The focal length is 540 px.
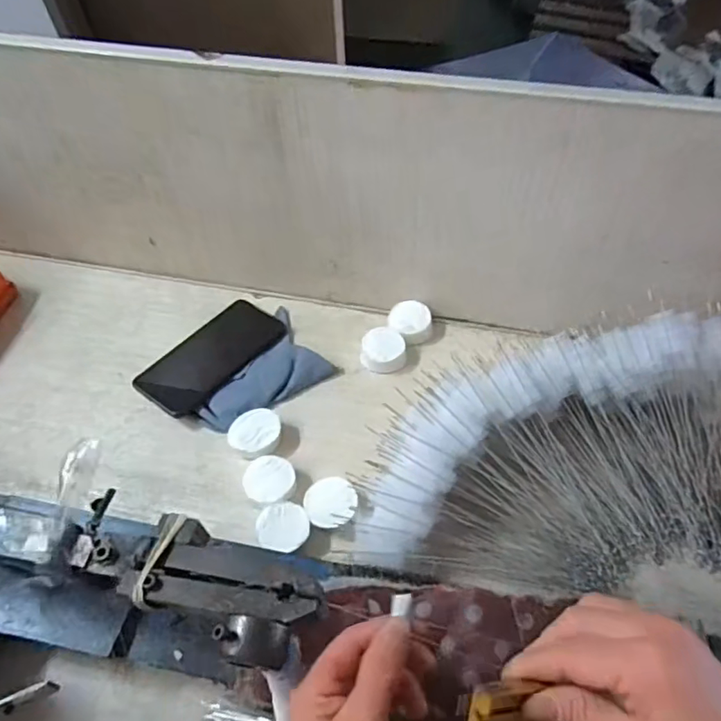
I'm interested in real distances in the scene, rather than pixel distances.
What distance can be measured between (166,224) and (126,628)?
430 mm

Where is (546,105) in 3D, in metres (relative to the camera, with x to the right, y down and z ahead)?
(0.151, -0.206, 0.435)

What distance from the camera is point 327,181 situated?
0.537 metres

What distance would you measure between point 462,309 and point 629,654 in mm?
433

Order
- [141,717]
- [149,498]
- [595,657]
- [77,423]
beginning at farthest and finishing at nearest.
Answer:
1. [77,423]
2. [149,498]
3. [141,717]
4. [595,657]

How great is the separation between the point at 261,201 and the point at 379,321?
0.186m

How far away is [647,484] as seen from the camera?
0.478m

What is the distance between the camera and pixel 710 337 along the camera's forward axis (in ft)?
1.606

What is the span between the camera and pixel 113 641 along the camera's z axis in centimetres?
40.2

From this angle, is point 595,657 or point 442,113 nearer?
point 595,657

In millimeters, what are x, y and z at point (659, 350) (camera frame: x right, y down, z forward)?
(280, -9, 486)

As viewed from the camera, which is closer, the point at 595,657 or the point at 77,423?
the point at 595,657

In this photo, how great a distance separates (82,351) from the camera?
2.048 ft

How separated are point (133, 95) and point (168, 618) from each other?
476 millimetres

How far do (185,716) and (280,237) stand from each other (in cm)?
46.2

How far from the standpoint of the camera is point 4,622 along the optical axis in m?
0.415

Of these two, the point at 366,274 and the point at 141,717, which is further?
the point at 366,274

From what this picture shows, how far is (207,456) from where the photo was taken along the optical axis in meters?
0.547

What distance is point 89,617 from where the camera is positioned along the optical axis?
412mm

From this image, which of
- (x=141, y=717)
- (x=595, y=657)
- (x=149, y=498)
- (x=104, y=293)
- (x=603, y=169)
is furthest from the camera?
(x=104, y=293)

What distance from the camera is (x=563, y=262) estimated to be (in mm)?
533

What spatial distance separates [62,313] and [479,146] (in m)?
0.511

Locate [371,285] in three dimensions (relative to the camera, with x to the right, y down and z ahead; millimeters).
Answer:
(14, -87, 634)
